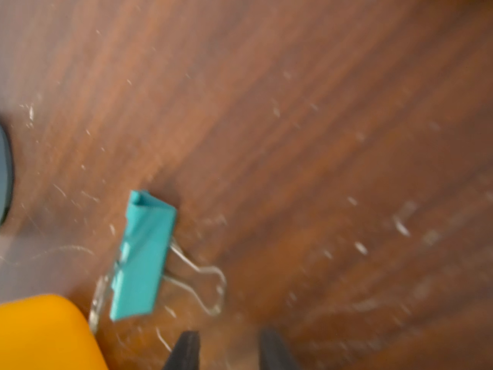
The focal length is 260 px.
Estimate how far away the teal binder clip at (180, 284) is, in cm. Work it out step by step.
Real size ≈ 5.1 cm
Opposite edges: (116, 260), (223, 301)
Size in the image = √((223 − 116)² + (301 − 260)²) = 115 px
Distance from the camera = focal length × real size ÷ size in the image = 260 × 5.1 ÷ 115 = 11.5 cm
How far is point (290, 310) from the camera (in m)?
0.095
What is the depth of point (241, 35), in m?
0.104
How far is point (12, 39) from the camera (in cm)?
21.1
